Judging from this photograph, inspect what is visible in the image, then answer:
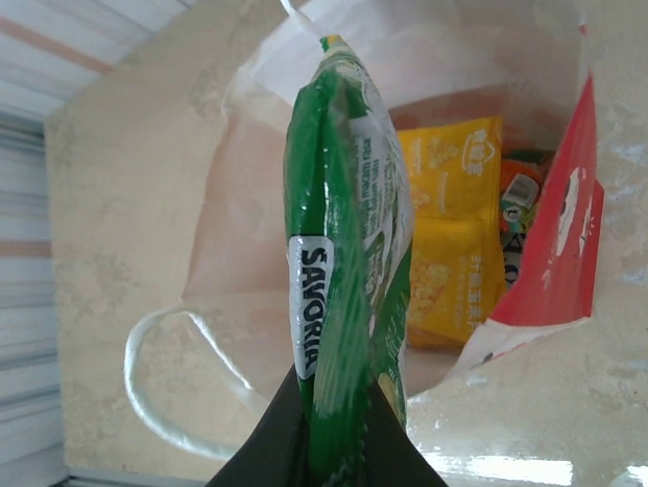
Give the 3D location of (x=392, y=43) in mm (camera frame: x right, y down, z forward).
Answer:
(39, -113, 230)

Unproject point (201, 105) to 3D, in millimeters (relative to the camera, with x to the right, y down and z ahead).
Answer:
(-183, -207, 613)

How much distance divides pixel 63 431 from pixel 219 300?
76.2 centimetres

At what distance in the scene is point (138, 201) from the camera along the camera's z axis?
688mm

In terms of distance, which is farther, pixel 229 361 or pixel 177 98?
pixel 177 98

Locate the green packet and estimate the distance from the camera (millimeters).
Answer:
(343, 233), 73 millimeters

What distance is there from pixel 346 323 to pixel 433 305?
0.205 m

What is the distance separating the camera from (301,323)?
75mm

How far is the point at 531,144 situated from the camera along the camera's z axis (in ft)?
1.047

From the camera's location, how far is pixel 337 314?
0.074 metres

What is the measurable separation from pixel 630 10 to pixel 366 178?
0.401 metres

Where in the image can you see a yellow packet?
(453, 233)

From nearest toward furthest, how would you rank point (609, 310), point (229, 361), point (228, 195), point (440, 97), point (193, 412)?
point (229, 361)
point (228, 195)
point (440, 97)
point (609, 310)
point (193, 412)

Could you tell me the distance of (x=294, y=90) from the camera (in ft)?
0.808

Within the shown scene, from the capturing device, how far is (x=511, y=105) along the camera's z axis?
0.906 ft

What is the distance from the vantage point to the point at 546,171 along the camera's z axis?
0.289 metres

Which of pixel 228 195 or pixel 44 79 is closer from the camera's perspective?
pixel 228 195

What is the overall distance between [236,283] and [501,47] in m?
0.205

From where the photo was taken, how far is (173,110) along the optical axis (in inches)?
25.46
